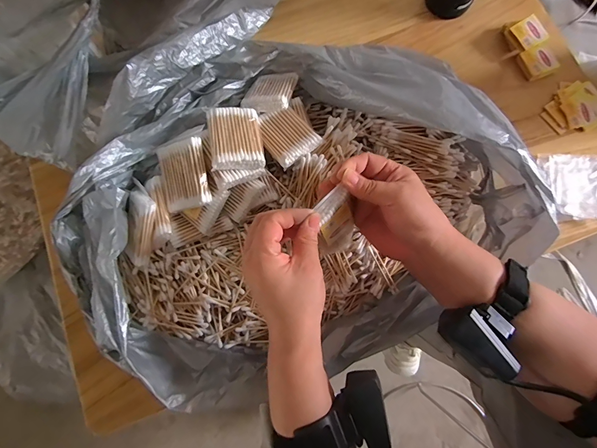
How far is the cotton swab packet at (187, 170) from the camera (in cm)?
37.2
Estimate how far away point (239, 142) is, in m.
0.365
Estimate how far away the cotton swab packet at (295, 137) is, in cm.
38.9
